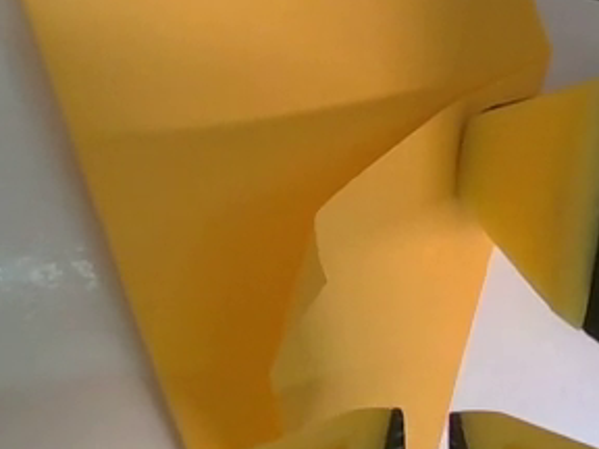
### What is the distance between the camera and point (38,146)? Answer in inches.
Approximately 4.5 inches.

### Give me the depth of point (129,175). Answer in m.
Approximately 0.118 metres.

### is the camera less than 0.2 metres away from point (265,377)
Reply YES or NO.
YES.

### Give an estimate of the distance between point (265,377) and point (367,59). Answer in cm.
Approximately 5.4 centimetres.

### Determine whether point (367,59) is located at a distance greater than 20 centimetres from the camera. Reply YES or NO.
NO.

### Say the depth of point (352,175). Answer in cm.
Approximately 13.6 centimetres.

